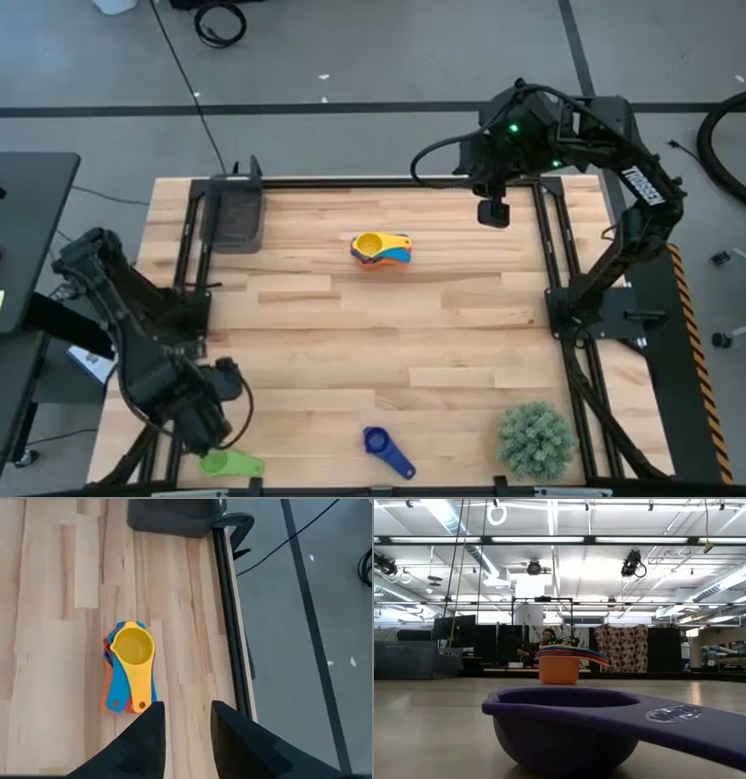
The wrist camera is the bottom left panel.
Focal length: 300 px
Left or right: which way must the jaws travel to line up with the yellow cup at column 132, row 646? Looks like left.
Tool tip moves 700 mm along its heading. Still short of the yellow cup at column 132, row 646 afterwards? No.
